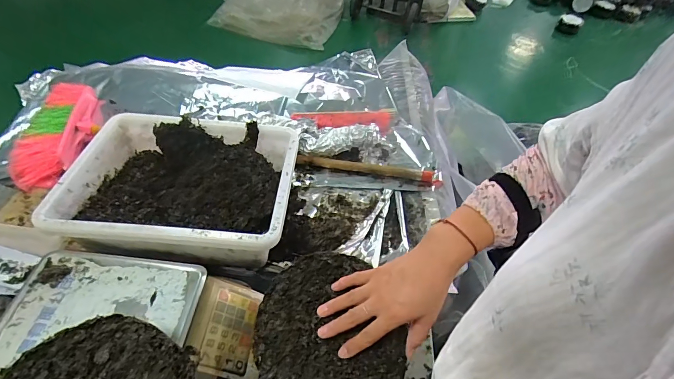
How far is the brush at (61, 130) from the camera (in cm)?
79.7
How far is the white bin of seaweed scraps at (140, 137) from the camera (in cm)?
63.5
